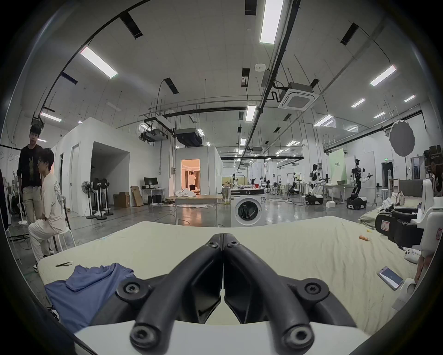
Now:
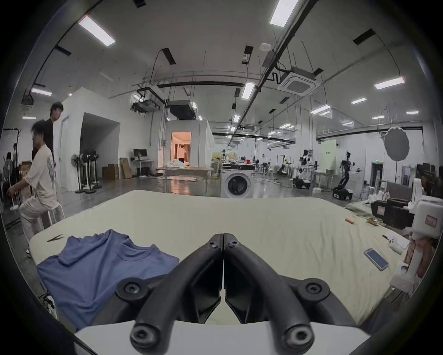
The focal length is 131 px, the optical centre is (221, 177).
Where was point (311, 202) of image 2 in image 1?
[322, 221]
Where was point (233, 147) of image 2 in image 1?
[243, 170]
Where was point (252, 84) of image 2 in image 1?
[254, 106]
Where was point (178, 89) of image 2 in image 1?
[184, 118]
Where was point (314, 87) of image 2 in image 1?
[313, 100]
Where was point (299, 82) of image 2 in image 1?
[299, 97]
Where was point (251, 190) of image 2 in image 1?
[262, 213]
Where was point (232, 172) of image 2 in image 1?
[241, 198]
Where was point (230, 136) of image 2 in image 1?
[239, 160]
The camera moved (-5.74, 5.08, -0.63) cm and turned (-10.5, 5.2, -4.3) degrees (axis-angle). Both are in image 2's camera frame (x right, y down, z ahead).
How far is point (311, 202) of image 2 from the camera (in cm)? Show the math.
Same point in image 1: (322, 221)
Lens distortion: too large to triangulate
Depth ≈ 104.6 cm
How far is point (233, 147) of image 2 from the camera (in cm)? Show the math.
Same point in image 1: (243, 170)
Lens distortion: small
Corrected for the turn = (243, 170) rotated by (10.5, -5.2, 4.3) degrees = (233, 147)
Parallax in x = 233 − 233 = 0 px, too small to triangulate
Depth ≈ 846.1 cm
